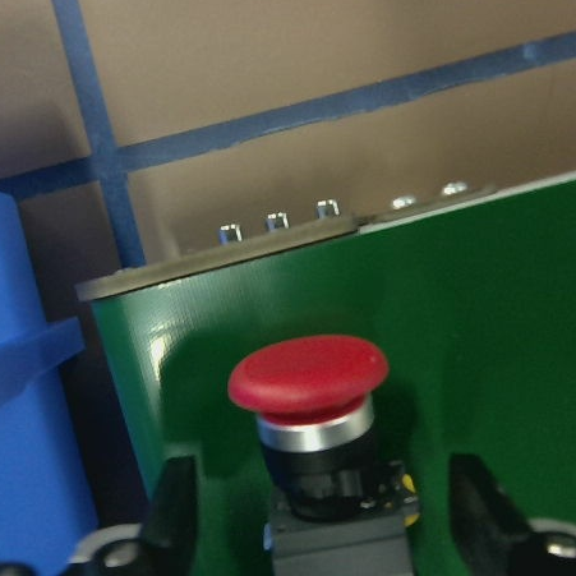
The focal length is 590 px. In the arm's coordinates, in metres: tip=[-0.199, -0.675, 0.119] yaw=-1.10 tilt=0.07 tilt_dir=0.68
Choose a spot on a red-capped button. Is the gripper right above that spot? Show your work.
Red-capped button: at (309, 377)
Where the gripper would land: (320, 484)
Offset right in the picture ≈ -0.003 m
Offset up in the picture ≈ 0.032 m
Picture right, in the arm's axes = (cos(yaw), sin(yaw)) = (cos(-1.10), sin(-1.10)) = (0.454, -0.891)
Picture up, in the arm's axes = (-sin(yaw), cos(yaw)) = (0.891, 0.454)
Move = offset right * picture right + offset up * picture up = -0.003 * (0.454, -0.891) + 0.032 * (0.891, 0.454) = (0.027, 0.017) m
Target = tip + move = (-0.199, -0.675) + (0.027, 0.017) = (-0.172, -0.658) m
Distance to move = sqrt(0.027^2 + 0.017^2) = 0.032 m
Lined up (within 0.02 m)? 0.032 >= 0.02, so no
